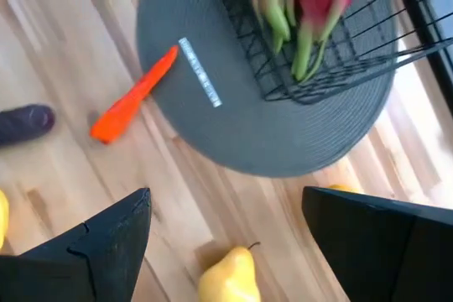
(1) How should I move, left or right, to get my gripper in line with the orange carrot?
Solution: left
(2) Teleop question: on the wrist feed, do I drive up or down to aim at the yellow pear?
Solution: down
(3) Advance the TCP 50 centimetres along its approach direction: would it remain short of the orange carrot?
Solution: no
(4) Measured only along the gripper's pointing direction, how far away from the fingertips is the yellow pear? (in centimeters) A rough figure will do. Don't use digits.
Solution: fifteen centimetres
